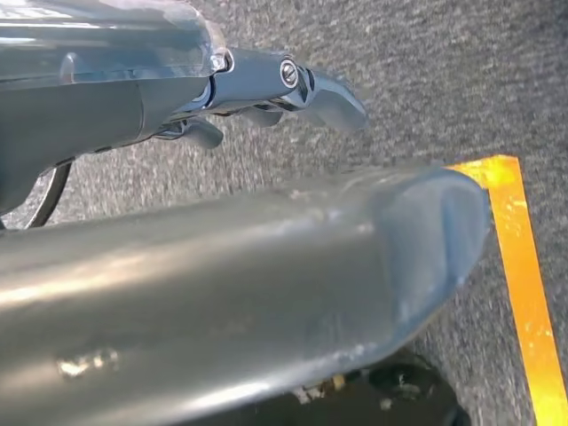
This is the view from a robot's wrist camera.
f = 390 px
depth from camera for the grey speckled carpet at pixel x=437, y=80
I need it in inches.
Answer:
11.3 in
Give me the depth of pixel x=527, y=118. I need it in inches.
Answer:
10.6 in
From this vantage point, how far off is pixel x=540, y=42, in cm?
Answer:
26.4 cm
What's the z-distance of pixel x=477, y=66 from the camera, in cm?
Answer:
27.8 cm
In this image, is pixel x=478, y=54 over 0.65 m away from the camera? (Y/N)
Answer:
N
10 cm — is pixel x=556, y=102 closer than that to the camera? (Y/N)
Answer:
N
